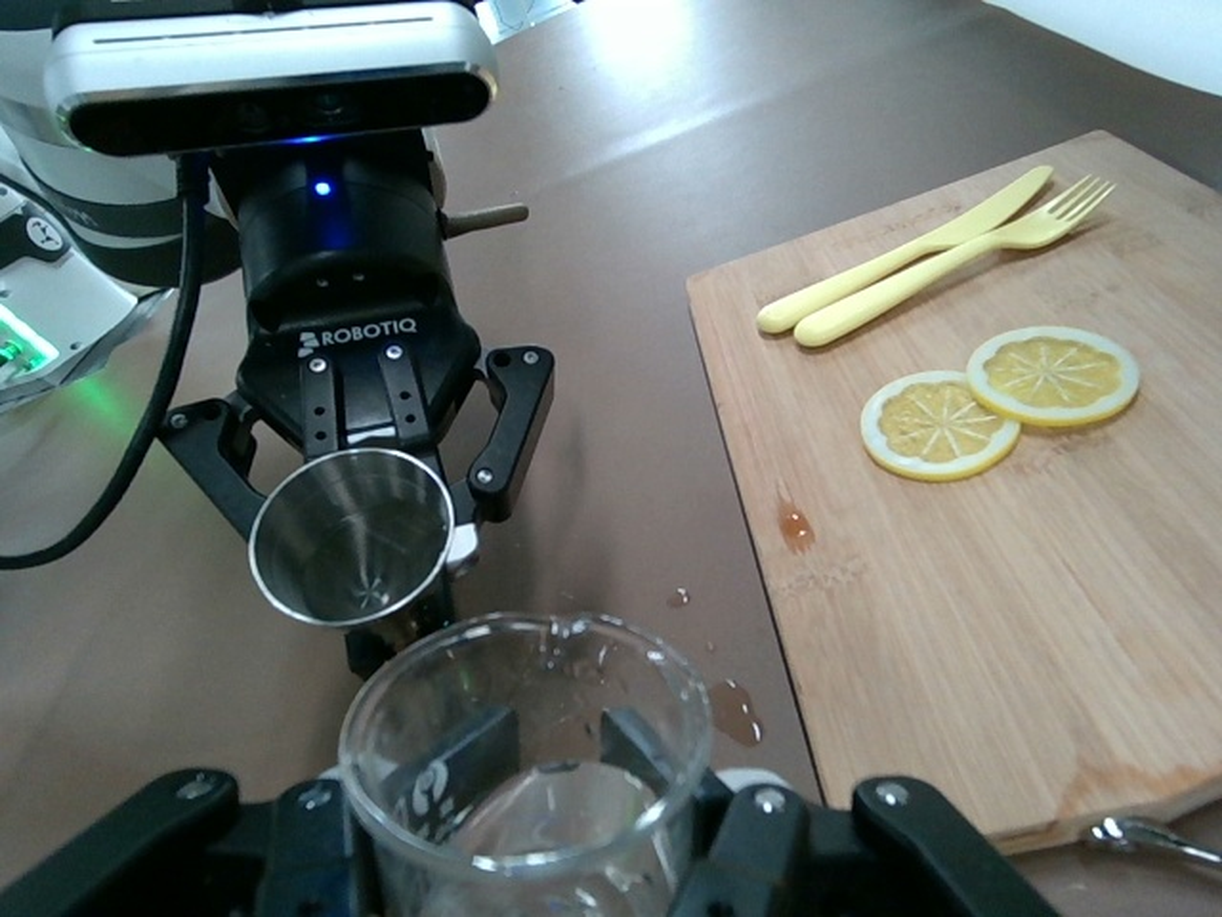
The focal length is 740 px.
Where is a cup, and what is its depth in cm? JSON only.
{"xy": [524, 755], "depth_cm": 14.7}
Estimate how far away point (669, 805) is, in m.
0.109
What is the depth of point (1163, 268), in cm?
30.9
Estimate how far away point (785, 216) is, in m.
0.490
